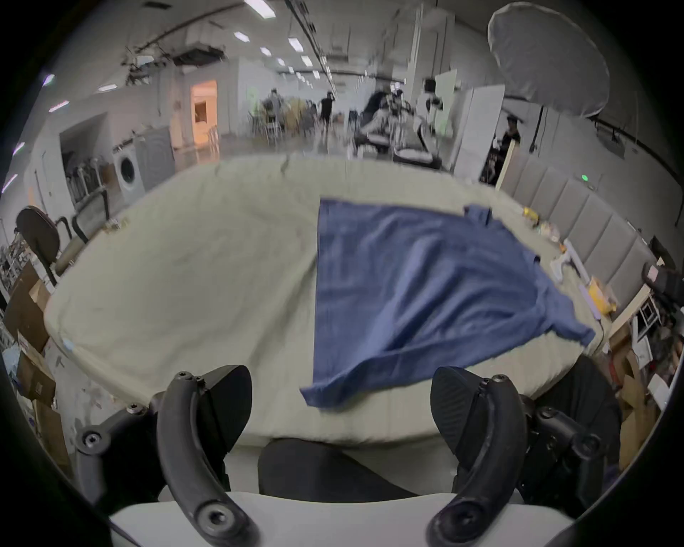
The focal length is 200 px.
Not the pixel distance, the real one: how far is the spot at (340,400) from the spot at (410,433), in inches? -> 3.2
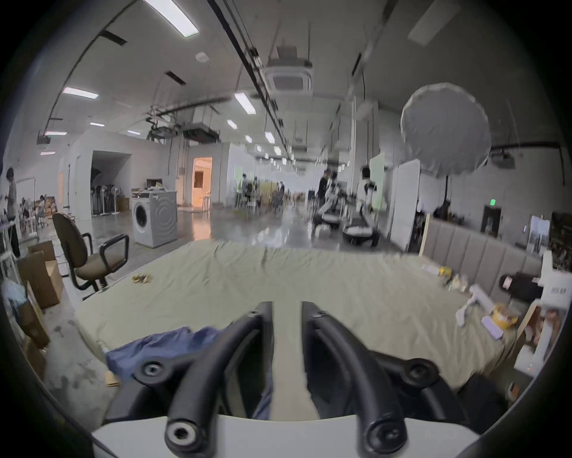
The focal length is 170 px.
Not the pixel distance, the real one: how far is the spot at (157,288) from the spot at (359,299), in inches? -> 33.9
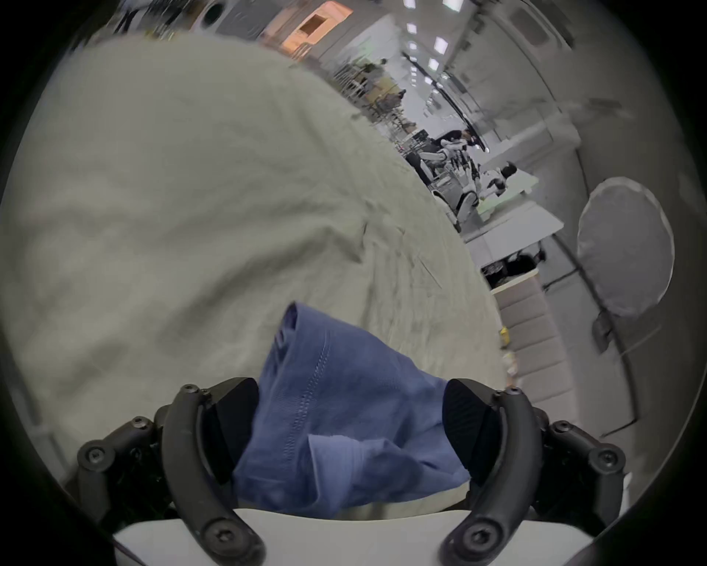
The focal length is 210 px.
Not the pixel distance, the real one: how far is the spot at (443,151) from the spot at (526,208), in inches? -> 72.6
